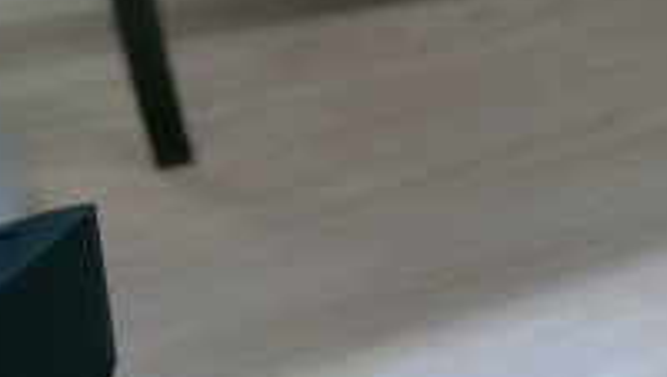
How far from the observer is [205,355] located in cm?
25.0

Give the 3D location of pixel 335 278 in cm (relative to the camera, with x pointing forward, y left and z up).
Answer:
(27.0, -0.1, -3.3)

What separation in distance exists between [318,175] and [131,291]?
8.9cm

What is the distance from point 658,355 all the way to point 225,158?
192mm

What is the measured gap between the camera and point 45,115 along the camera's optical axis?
0.36 m

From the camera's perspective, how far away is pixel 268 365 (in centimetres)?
24.5

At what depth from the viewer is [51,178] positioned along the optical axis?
325 mm

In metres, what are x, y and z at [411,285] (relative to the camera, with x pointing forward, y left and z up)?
(0.264, -0.029, -0.035)

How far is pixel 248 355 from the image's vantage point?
0.817 ft

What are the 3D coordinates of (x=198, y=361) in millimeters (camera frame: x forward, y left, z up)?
(249, 45, -59)

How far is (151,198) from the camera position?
1.020 ft

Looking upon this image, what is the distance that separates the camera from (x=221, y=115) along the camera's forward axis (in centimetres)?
34.6

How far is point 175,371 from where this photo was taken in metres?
0.25

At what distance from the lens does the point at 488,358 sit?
0.781ft

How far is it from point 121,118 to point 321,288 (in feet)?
0.48

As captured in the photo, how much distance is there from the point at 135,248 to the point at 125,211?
2.3 cm
